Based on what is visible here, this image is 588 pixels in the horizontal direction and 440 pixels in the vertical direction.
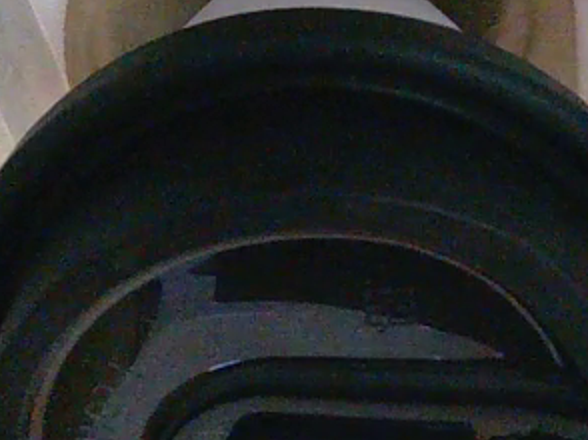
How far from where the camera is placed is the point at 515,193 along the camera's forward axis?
74 mm

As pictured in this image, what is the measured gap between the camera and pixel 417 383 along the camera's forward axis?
0.247ft

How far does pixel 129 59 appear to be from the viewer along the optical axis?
0.078 m

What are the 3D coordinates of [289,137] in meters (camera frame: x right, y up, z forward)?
(0.000, 0.008, 0.073)

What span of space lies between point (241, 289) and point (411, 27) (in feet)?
0.102

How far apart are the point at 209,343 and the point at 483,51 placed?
0.130 feet

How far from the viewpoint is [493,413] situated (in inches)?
2.94

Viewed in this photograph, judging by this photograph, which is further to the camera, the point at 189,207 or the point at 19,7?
the point at 19,7

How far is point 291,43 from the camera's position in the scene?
0.075 metres

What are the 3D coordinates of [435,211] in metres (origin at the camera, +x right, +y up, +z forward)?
(0.012, 0.001, 0.068)

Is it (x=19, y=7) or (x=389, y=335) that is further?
(x=19, y=7)

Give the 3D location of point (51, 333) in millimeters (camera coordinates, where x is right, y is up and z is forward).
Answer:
(-22, -10, 73)

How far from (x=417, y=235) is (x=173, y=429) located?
32mm

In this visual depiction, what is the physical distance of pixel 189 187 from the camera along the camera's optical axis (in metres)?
0.071

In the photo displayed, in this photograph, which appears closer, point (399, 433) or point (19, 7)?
point (399, 433)

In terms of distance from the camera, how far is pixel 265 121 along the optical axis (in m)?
0.076

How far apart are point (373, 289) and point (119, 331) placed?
2.4 cm

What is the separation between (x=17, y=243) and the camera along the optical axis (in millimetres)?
85

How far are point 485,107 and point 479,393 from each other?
28mm

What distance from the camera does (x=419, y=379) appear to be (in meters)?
0.075
